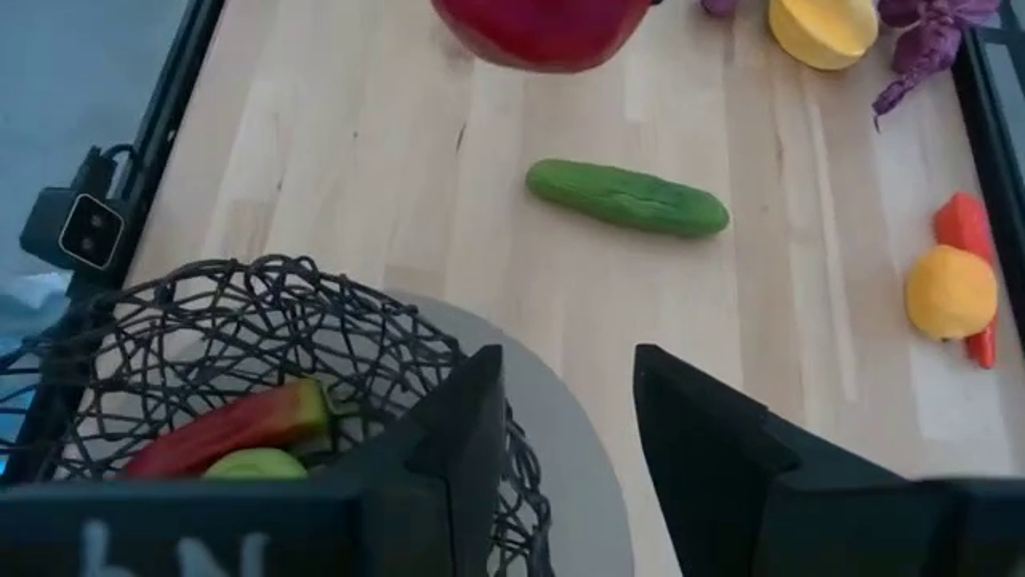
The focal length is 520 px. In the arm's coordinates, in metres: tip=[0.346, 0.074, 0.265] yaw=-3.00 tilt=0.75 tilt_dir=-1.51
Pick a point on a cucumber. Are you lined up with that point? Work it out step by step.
Cucumber: at (625, 197)
Where the gripper would land if lowered vertically: (505, 445)
Gap right in the image ≈ 0.096 m
Gap up in the image ≈ 0.192 m
Image right, in the arm's axes = (cos(yaw), sin(yaw)) = (cos(-3.00), sin(-3.00)) = (-0.990, -0.141)
Image up, in the arm's axes = (-sin(yaw), cos(yaw)) = (0.141, -0.990)
Move = gap right × image right + gap up × image up = 0.096 × (-0.990, -0.141) + 0.192 × (0.141, -0.990) = (-0.068, -0.204) m
Goal = tip + move = (0.346, 0.074) + (-0.068, -0.204) = (0.278, -0.130) m
Distance to move = √((-0.068)² + (-0.204)²) = 0.215 m
Lined up (within 0.02 m)? 0.215 ≥ 0.02, so no
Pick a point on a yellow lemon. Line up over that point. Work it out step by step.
Yellow lemon: at (952, 279)
Where the gripper would land if lowered vertically: (505, 445)
Gap right in the image ≈ 0.349 m
Gap up in the image ≈ 0.132 m
Image right, in the arm's axes = (cos(yaw), sin(yaw)) = (cos(-3.00), sin(-3.00)) = (-0.990, -0.141)
Image up, in the arm's axes = (-sin(yaw), cos(yaw)) = (0.141, -0.990)
Move = gap right × image right + gap up × image up = 0.349 × (-0.990, -0.141) + 0.132 × (0.141, -0.990) = (-0.327, -0.180) m
Goal = tip + move = (0.346, 0.074) + (-0.327, -0.180) = (0.019, -0.106) m
Distance to move = √((-0.327)² + (-0.180)²) = 0.373 m
Lined up before the move (within 0.02 m)? 0.373 ≥ 0.02, so no
